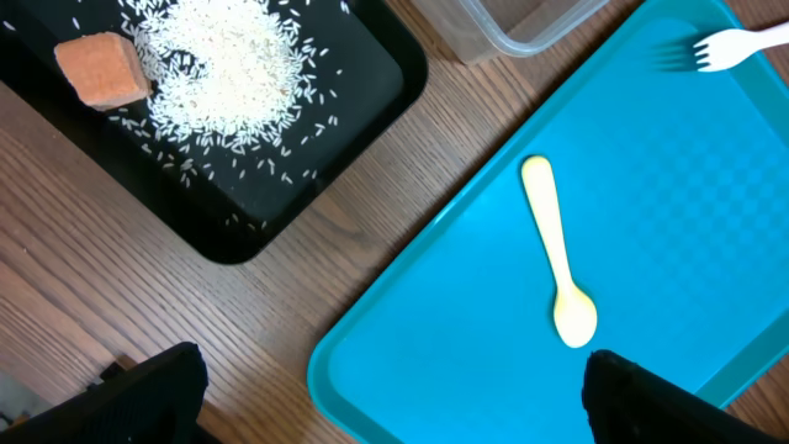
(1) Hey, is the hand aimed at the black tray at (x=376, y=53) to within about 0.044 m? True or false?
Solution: False.
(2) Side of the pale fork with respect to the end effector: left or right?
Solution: It's right for the pale fork.
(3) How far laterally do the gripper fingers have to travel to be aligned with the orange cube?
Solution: For the orange cube: 0.18 m left.
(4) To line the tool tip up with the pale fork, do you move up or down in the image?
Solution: Up.
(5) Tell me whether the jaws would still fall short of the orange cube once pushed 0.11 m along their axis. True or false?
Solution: True.
